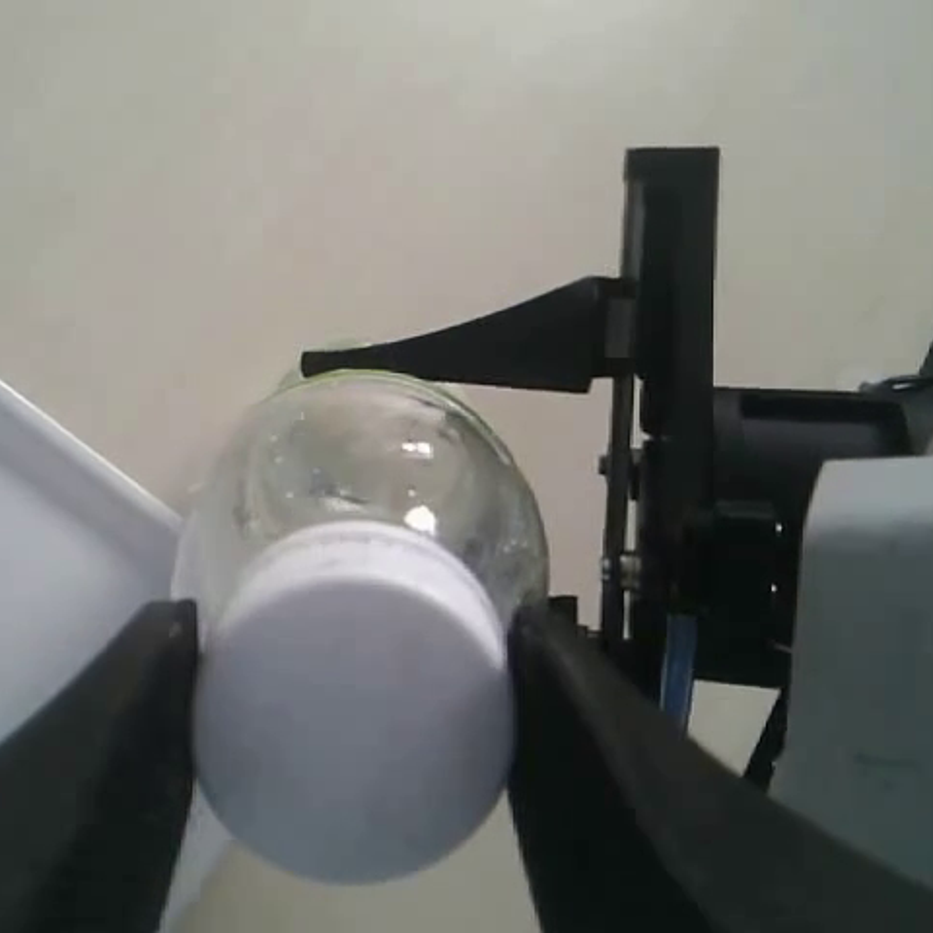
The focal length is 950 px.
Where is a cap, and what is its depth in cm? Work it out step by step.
Position in the image: (352, 691)
Edges: (353, 521), (353, 881)
Size in the image = 881 - 521 = 360 px
Physical size ≈ 3.9 cm
Distance = focal length × physical size / size in the image = 950 × 3.9 / 360 = 10.3 cm
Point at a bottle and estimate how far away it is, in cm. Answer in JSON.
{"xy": [362, 549], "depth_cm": 10.4}
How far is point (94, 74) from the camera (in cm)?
33.3
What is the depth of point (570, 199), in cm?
40.4
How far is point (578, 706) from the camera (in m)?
0.088
